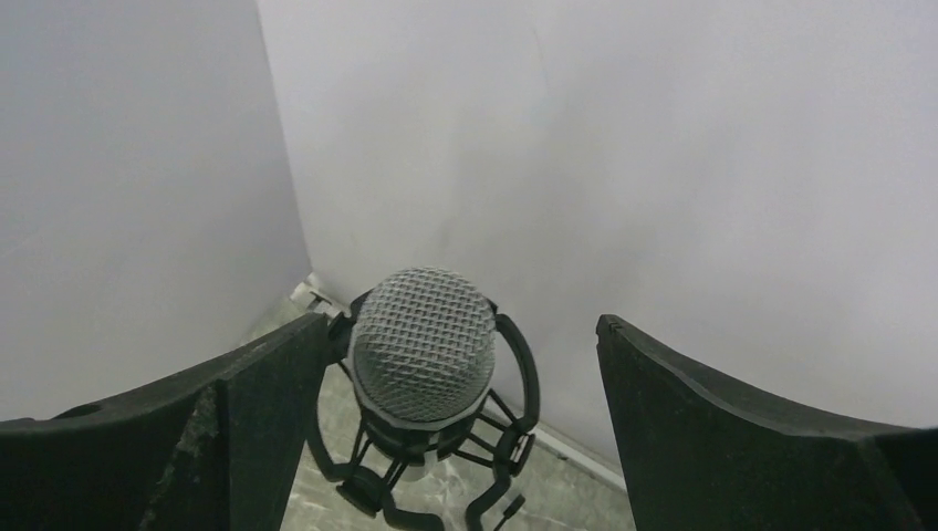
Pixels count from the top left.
To bring the tool in line with the microphone located at x=412, y=340, nudge it left.
